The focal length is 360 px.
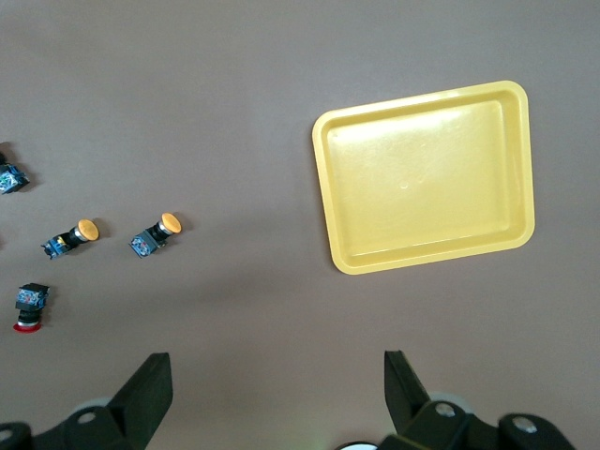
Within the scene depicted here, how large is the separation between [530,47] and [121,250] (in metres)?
0.739

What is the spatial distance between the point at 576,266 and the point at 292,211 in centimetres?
50.1

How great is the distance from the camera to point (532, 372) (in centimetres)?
66.0

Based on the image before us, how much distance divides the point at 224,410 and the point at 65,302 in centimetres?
34.7

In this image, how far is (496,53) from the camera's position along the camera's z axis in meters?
0.559

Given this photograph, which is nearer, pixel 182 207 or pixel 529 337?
pixel 182 207

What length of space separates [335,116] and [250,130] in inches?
5.36

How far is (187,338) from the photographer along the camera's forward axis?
648mm

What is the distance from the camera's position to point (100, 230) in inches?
24.11

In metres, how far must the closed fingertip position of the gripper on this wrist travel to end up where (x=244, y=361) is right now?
0.534

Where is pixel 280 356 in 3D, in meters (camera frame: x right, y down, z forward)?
(-0.039, 0.235, 0.654)

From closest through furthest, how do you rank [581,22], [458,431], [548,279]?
[458,431], [581,22], [548,279]

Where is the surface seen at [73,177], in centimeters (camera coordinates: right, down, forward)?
(-37.9, -8.1, 59.6)

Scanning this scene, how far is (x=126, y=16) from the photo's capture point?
0.550 m

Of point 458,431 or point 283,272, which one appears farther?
point 283,272

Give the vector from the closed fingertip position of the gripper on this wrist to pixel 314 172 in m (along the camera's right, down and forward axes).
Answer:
(0.031, -0.147, 0.430)

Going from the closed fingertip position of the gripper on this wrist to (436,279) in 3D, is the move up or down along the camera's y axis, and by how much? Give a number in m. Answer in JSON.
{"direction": "down", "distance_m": 0.033}

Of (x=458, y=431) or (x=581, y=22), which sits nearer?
(x=458, y=431)

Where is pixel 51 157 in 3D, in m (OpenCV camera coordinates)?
(-0.412, -0.113, 0.590)

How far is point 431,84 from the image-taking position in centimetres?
56.8

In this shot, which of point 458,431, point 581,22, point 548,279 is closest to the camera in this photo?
point 458,431

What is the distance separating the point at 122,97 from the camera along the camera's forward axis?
572 millimetres

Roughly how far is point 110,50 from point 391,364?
0.629 metres

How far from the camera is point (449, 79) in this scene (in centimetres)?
56.6

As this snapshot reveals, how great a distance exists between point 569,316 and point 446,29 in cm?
53.5

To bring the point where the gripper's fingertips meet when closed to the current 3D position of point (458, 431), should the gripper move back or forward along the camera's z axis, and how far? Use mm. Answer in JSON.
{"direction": "back", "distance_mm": 68}

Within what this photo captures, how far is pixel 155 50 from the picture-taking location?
559 mm
